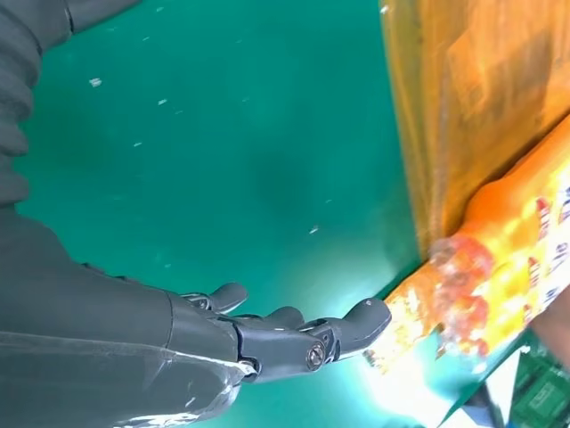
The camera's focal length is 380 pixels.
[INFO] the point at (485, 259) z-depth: 0.35 m
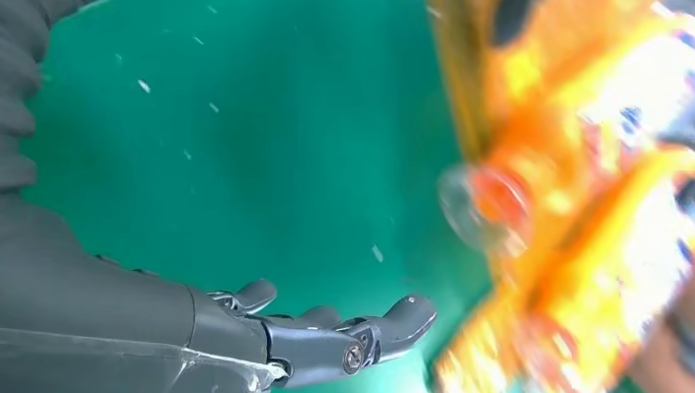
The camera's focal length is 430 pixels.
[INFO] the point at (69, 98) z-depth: 0.16 m
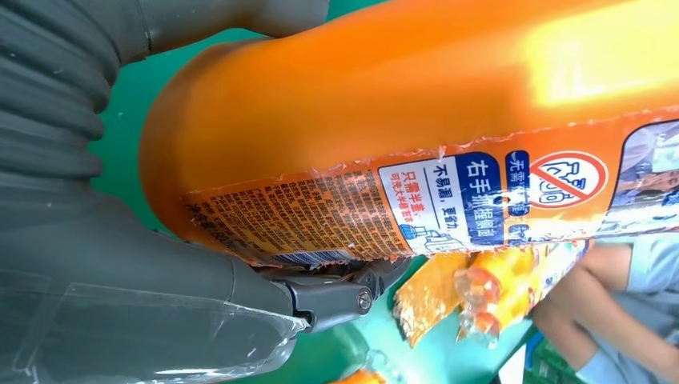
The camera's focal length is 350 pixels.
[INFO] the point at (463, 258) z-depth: 0.46 m
